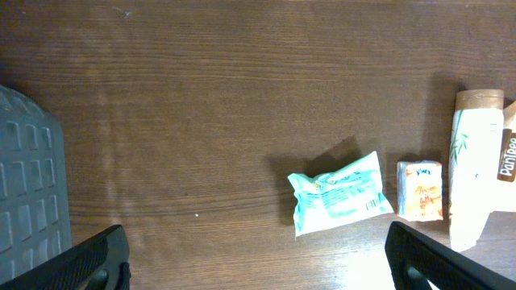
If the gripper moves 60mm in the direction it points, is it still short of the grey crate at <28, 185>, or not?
yes
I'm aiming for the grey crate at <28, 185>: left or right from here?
left
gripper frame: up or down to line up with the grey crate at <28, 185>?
down
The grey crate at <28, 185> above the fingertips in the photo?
yes
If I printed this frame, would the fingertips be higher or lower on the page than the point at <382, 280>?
higher
